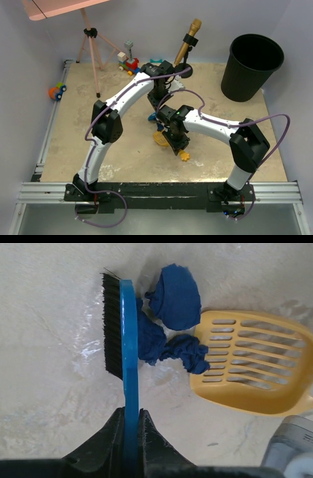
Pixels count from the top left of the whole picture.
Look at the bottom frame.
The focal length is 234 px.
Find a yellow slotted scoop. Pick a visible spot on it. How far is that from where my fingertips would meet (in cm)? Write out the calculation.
Where the fingertips would meet: at (132, 413), depth ≈ 14.8 cm
Yellow slotted scoop: at (258, 367), depth ≈ 24.5 cm
Forward = object depth - fingertip depth = 24.5 - 14.8 = 9.7 cm
Right of the fingertips ≈ 12.8 cm
Down from the fingertips ≈ -3.2 cm
Total distance = √(forward² + right² + down²) = √(9.7² + 12.8² + (-3.2)²) = 16.4 cm
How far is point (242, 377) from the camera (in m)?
0.252
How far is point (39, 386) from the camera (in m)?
0.250
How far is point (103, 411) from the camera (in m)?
0.275
